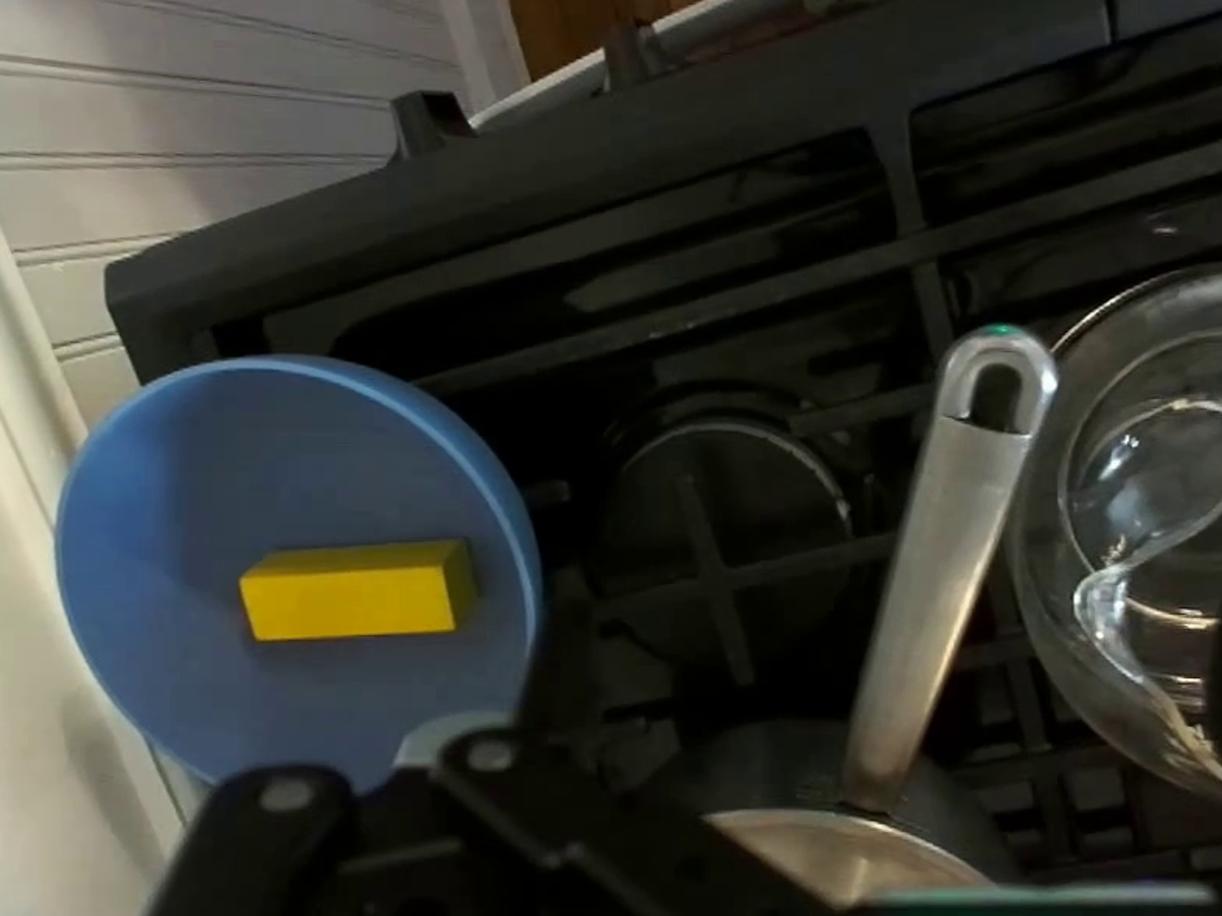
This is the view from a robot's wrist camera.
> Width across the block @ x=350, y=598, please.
Approximately 1.3 inches
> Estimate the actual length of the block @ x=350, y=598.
Approximately 3.5 inches
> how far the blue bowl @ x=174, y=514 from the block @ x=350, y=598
Approximately 2.9 inches
